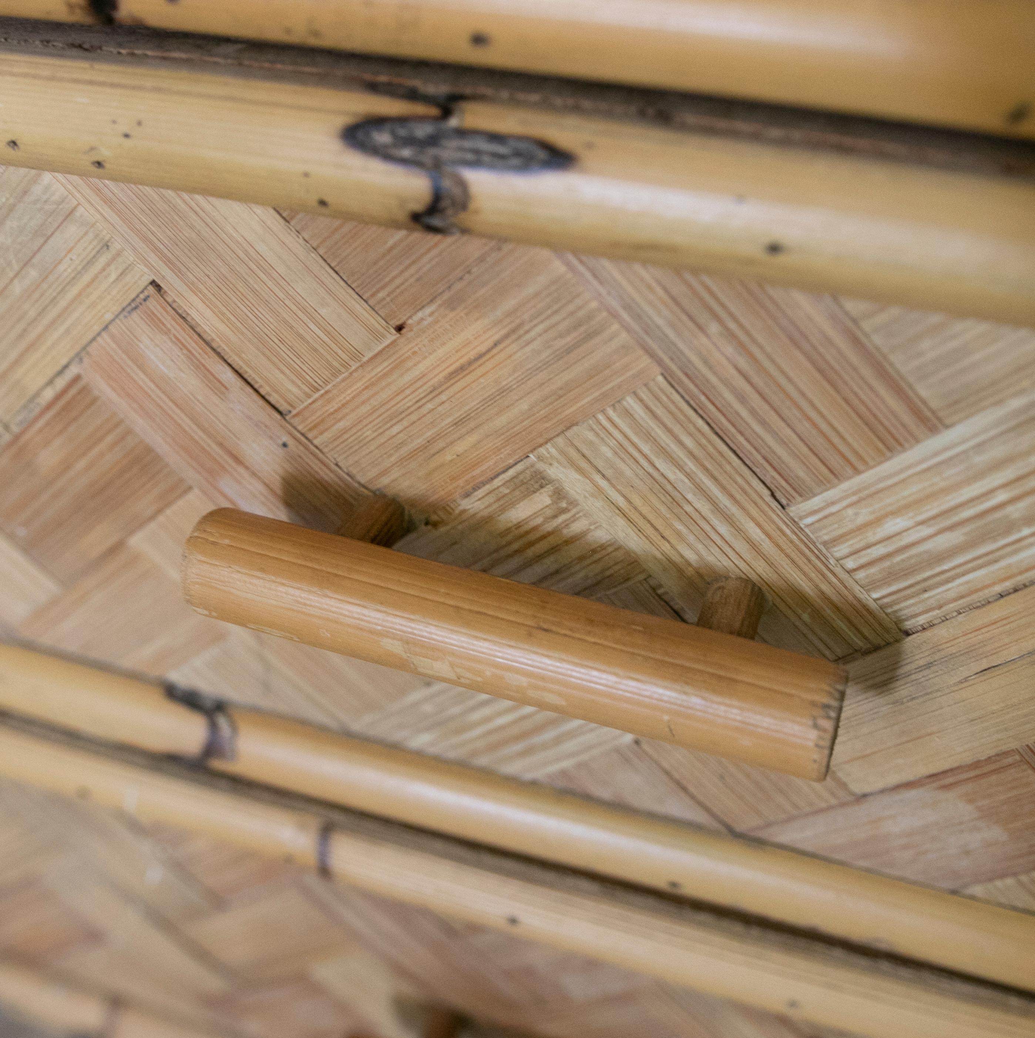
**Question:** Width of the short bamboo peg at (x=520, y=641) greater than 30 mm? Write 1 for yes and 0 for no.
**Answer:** 0

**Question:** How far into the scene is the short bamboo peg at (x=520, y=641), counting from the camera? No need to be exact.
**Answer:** ~19 cm

